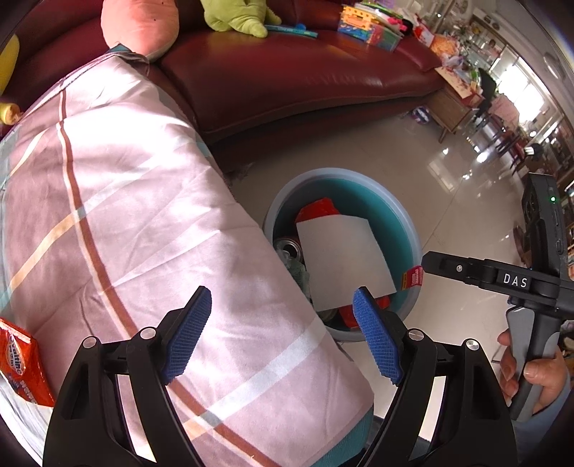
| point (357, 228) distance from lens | 32.5 centimeters. |
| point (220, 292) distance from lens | 14.4 centimeters. |
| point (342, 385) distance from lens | 13.6 centimeters. |
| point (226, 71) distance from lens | 40.2 centimeters. |
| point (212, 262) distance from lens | 15.1 centimeters. |
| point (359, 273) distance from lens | 29.4 centimeters. |
